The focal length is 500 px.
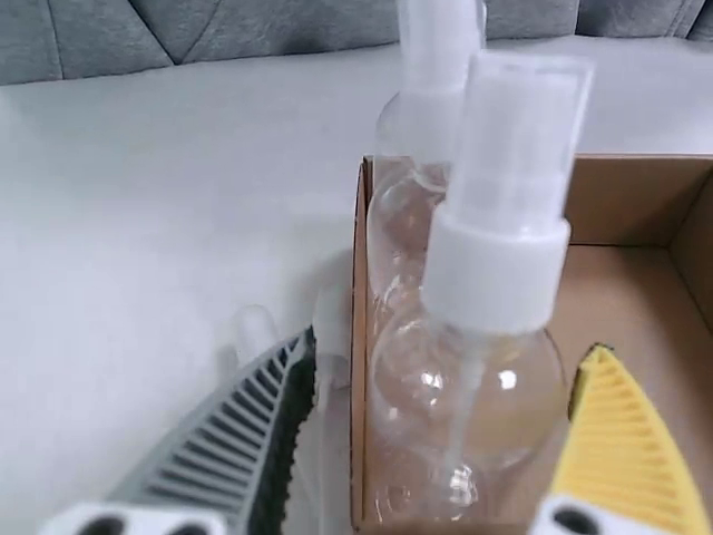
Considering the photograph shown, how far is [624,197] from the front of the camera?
0.849 ft

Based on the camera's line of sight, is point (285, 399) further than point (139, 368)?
No

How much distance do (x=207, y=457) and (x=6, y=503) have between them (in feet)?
0.508

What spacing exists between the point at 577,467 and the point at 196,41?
0.450 m

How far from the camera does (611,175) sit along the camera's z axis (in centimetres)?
24.9

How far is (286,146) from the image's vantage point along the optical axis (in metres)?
0.392

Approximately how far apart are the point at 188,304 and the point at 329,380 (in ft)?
0.305

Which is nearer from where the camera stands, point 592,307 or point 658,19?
point 592,307

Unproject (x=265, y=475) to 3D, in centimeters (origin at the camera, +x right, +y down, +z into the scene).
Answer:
(-1.6, 3.7, 8.9)

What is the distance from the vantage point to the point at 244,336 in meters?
0.247

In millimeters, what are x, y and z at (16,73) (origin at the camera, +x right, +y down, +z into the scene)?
(-309, -177, 452)

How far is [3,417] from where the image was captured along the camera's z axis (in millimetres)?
217

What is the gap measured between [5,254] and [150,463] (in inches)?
11.16

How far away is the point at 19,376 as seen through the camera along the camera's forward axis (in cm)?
23.5

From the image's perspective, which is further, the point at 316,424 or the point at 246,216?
the point at 246,216

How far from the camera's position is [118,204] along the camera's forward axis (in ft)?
1.116

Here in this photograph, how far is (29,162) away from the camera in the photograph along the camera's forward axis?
15.20 inches

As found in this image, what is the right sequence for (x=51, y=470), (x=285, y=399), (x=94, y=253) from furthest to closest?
(x=94, y=253)
(x=51, y=470)
(x=285, y=399)

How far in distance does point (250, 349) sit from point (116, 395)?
6.1 cm

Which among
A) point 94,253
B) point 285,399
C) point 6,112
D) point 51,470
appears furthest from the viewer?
point 6,112

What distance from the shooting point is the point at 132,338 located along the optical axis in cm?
25.0

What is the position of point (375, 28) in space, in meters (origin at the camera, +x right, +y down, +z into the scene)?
(0.015, -0.203, 0.425)

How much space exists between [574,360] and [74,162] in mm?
370
